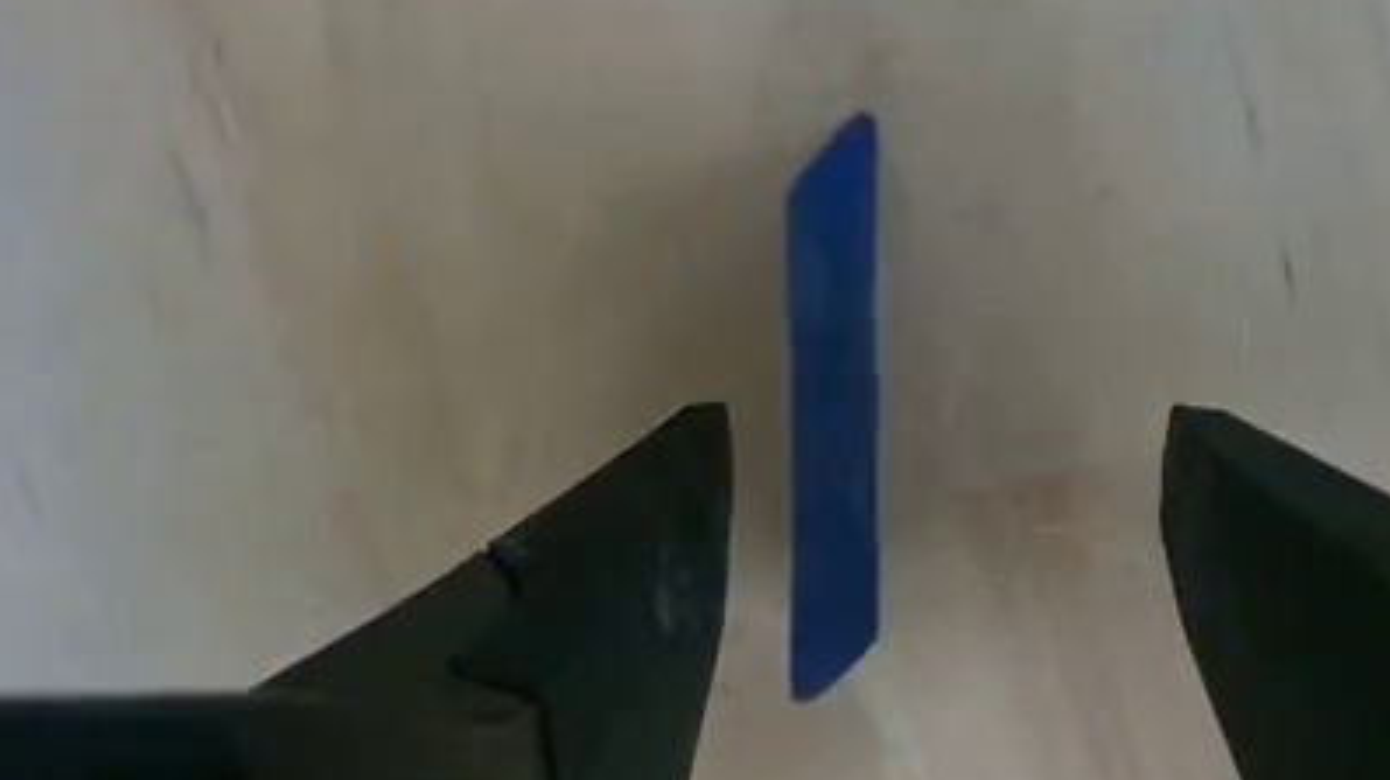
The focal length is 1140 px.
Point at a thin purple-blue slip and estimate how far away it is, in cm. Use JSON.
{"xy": [838, 187], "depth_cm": 10.7}
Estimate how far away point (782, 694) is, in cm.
11.5
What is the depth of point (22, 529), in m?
0.114
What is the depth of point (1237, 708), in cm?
9.1
